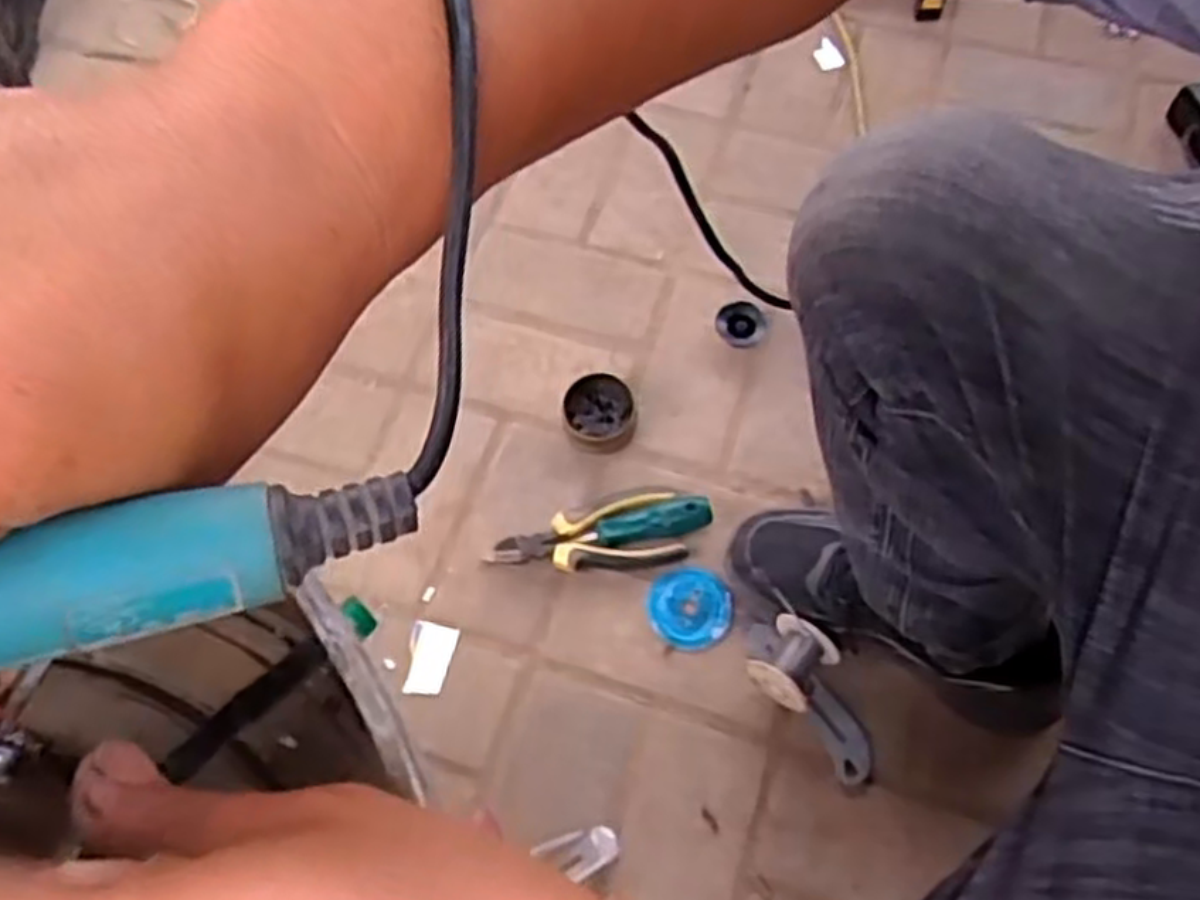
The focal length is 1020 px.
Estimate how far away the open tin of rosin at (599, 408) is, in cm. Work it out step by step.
Edges: (600, 372), (600, 454)
Real size: about 7.3 cm
Size in the image = 454 - 372 = 82 px
Depth = focal length * real size / size in the image = 1020 * 7.3 / 82 = 90.8 cm
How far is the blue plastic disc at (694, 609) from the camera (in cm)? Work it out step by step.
Edges: (645, 609), (734, 609)
Real size: about 7.2 cm
Size in the image = 734 - 645 = 89 px
Depth = focal length * real size / size in the image = 1020 * 7.2 / 89 = 82.5 cm
